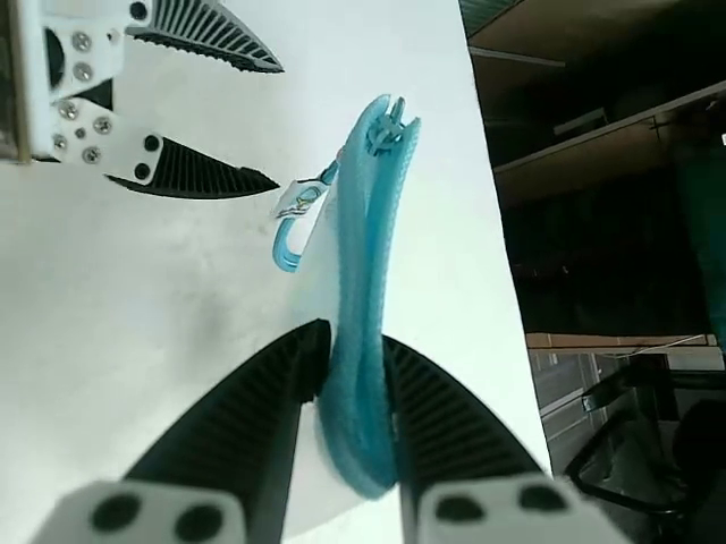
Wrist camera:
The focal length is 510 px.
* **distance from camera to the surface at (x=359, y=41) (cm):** 48.0
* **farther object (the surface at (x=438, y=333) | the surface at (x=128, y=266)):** surface at (x=438, y=333)
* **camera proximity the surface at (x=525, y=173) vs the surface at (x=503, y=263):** surface at (x=503, y=263)
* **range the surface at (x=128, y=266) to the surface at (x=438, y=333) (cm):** 27.6
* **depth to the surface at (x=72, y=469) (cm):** 29.5
